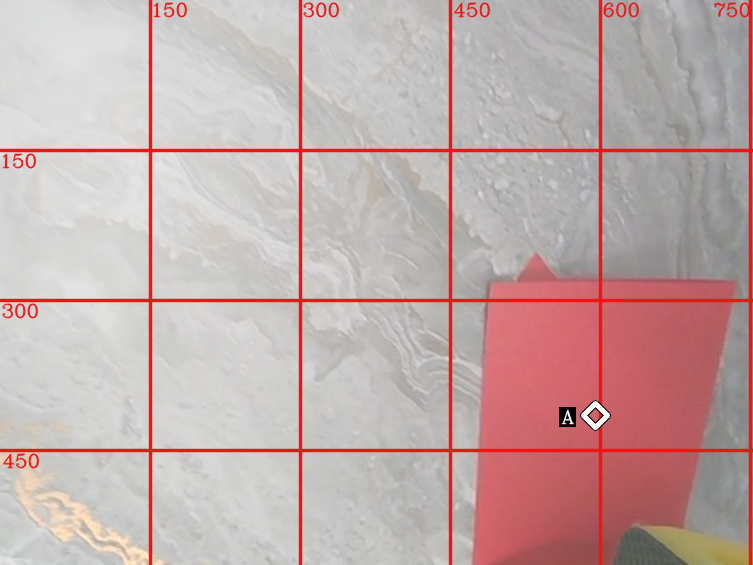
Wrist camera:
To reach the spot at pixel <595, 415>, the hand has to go right.
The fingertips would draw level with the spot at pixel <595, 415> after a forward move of 13.2 centimetres.
